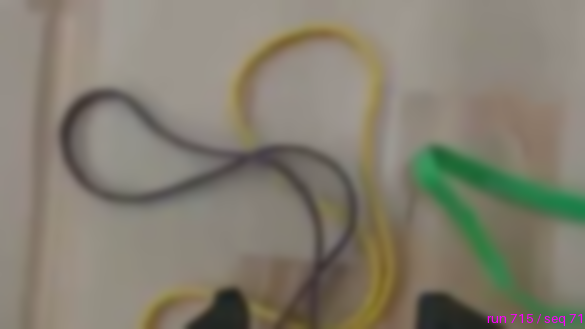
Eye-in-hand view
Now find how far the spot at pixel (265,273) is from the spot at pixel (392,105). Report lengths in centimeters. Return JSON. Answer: {"answer_cm": 5.7}
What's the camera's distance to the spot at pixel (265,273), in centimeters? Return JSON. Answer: {"answer_cm": 17.7}
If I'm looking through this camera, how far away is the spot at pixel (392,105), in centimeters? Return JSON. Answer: {"answer_cm": 18.0}
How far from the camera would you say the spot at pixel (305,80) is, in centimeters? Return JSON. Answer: {"answer_cm": 18.2}
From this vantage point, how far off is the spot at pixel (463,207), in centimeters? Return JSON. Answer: {"answer_cm": 17.5}
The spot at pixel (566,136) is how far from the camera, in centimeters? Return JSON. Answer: {"answer_cm": 17.6}
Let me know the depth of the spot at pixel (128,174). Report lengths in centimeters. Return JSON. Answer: {"answer_cm": 18.3}
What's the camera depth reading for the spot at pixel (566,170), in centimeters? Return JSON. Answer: {"answer_cm": 17.4}
